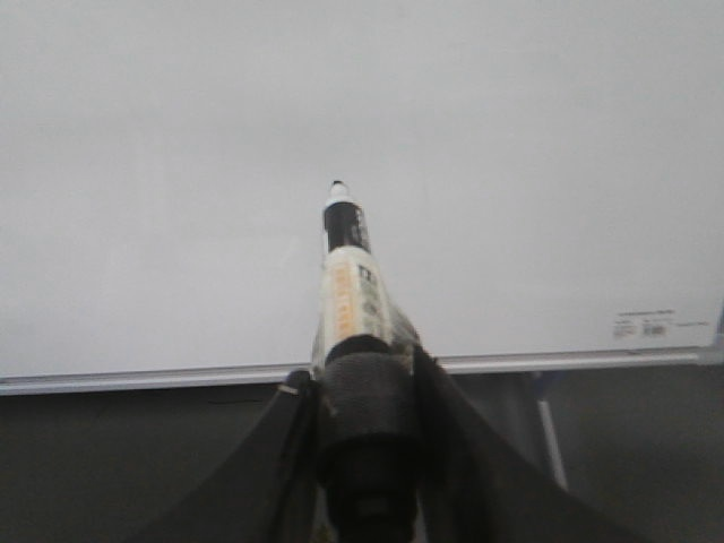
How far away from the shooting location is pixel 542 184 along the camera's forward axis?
0.39 m

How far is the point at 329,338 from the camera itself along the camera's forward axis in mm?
123

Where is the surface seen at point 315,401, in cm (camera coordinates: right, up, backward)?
(-0.9, -2.8, -11.1)

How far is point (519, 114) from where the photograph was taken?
36.3 cm

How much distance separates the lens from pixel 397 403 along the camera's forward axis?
10.3 cm

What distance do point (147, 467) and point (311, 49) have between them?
99.3 cm

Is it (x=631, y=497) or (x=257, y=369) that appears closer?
(x=257, y=369)

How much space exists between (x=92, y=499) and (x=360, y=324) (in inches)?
45.21

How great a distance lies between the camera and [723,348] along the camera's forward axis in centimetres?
46.1

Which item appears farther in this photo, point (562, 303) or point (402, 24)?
point (562, 303)

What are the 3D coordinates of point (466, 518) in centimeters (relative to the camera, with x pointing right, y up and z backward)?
(1.5, -3.7, -8.0)

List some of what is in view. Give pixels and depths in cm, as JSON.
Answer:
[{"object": "whiteboard", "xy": [363, 114], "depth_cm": 35.9}, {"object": "marker", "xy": [353, 287], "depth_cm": 13.3}, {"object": "small label", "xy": [645, 327], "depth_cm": 45.2}]

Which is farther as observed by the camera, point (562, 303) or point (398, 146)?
point (562, 303)

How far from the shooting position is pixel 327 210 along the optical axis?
177mm

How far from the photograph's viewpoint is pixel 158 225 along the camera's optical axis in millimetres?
394

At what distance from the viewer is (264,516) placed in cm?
7.0

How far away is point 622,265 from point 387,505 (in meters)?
0.39

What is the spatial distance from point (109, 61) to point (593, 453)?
3.543 feet
